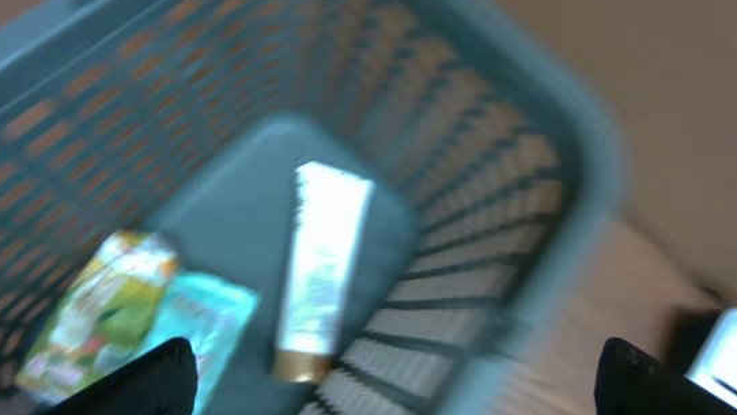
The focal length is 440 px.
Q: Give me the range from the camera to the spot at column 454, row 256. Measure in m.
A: 0.373
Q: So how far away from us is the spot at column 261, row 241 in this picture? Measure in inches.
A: 18.3
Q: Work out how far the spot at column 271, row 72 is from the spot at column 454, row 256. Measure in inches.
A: 9.4
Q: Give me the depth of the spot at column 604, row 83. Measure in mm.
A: 495
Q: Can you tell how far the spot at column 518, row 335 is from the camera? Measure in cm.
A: 22.8
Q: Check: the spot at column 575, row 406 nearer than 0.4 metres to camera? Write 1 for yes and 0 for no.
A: 0
